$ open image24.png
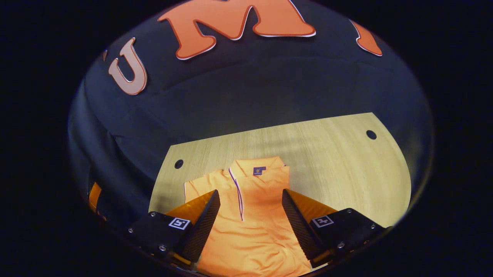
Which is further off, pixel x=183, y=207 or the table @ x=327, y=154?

The table @ x=327, y=154

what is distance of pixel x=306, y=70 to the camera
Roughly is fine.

~26 cm

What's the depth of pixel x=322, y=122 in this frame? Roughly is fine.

~43 cm

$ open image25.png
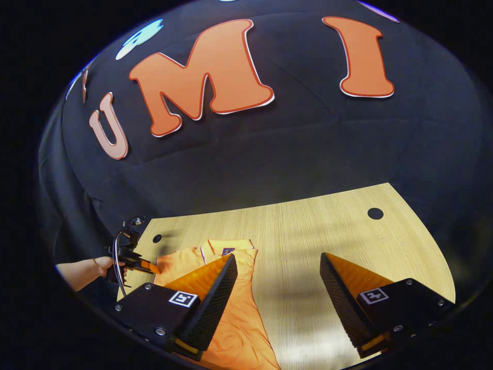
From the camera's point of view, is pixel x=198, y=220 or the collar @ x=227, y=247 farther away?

Pixel x=198, y=220

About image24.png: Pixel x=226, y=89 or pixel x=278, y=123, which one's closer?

Pixel x=226, y=89

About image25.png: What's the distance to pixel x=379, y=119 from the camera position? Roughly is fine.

~28 cm

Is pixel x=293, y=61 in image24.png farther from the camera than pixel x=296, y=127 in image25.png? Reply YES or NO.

NO

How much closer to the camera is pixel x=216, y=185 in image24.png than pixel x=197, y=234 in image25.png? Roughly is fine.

19 cm

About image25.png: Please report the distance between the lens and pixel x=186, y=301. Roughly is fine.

~6 cm

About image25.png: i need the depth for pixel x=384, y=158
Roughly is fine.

~36 cm

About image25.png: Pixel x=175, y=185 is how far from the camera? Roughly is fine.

~56 cm

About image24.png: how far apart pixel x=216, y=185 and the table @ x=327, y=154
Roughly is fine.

~38 cm

